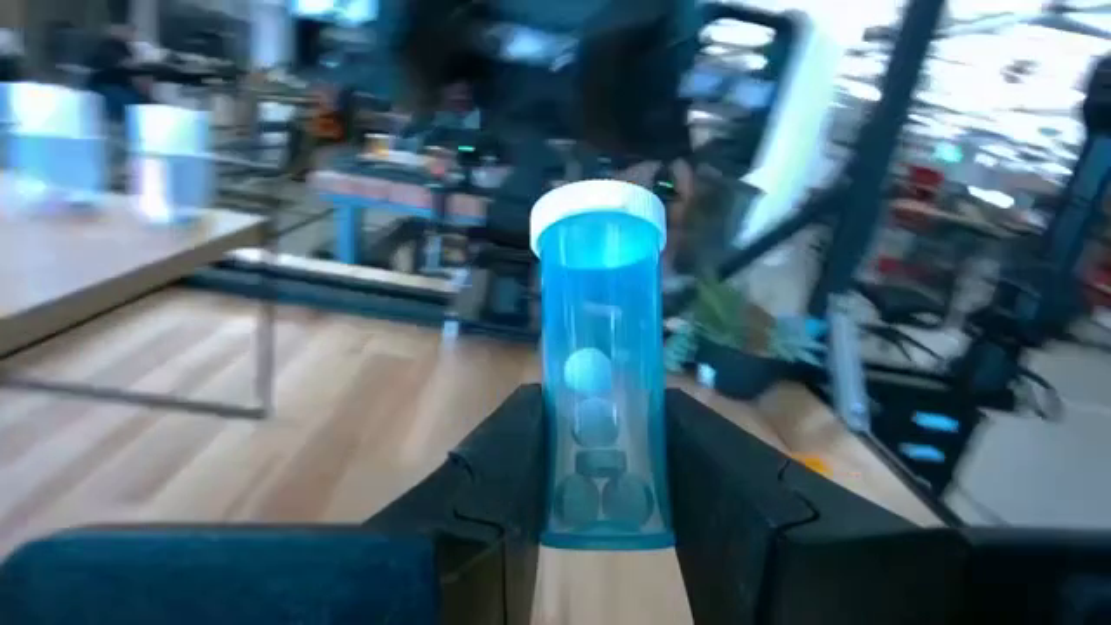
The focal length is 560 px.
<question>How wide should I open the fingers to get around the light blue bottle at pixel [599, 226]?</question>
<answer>2.0 cm</answer>
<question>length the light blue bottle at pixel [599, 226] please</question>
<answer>6.2 cm</answer>
